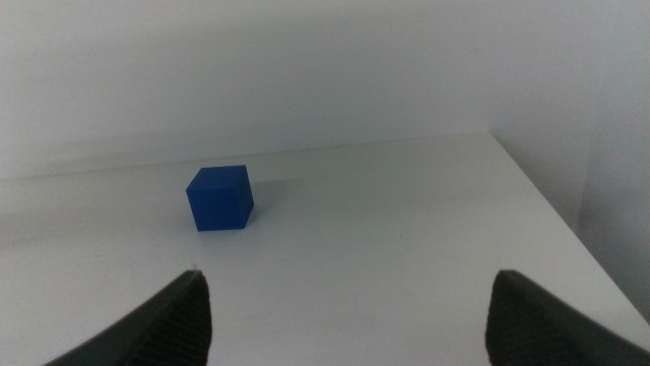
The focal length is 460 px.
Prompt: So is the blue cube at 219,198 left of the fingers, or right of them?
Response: left

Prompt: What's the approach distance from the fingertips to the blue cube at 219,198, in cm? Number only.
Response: 33.2

